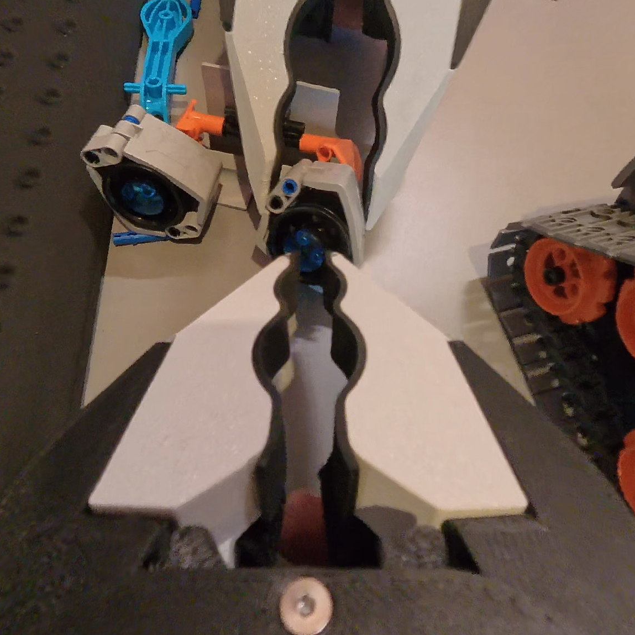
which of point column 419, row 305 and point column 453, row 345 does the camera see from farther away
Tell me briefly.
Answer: Point column 419, row 305 is the more distant one.
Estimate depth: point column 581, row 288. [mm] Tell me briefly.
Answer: The depth is 162 mm.
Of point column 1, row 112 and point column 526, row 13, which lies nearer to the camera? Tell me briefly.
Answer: The closer one is point column 1, row 112.
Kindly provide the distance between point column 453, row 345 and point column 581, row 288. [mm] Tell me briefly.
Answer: Approximately 97 mm.
